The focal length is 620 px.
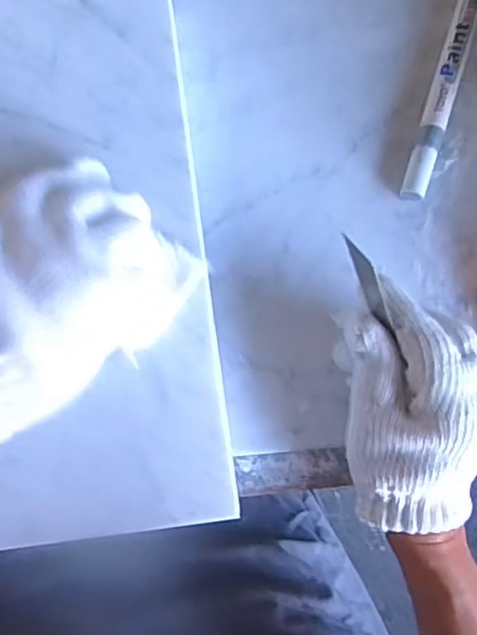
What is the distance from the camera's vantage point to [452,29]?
408mm

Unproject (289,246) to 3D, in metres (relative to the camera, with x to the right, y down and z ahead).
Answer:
(0.030, -0.041, 0.388)

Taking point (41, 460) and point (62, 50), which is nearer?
point (41, 460)

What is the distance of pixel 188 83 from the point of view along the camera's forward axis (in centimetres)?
40.1

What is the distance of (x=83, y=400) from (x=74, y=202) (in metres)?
0.10

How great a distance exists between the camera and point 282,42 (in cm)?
41.0

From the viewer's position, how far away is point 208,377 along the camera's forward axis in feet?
1.09

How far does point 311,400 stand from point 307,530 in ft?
0.56

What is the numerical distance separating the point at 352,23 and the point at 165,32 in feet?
0.41

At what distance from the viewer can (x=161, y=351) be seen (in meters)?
0.33

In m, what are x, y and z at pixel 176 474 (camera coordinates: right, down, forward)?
(-0.034, 0.085, 0.325)

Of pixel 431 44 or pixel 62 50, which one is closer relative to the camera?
pixel 62 50

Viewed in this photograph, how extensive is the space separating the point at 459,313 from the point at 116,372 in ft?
0.69

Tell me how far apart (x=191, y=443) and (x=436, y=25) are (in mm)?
295

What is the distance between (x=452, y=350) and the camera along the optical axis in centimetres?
31.7

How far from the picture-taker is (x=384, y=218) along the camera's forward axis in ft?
1.30

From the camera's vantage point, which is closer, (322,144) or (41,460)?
(41,460)

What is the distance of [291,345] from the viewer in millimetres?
379

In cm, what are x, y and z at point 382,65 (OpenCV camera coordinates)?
(8.6, -15.2, 40.9)

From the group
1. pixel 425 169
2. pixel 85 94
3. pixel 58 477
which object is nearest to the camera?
pixel 58 477

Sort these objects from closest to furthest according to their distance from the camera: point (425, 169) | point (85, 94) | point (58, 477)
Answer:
point (58, 477)
point (85, 94)
point (425, 169)

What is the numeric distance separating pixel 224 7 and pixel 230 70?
0.04m

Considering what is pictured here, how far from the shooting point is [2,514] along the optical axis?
1.029 ft
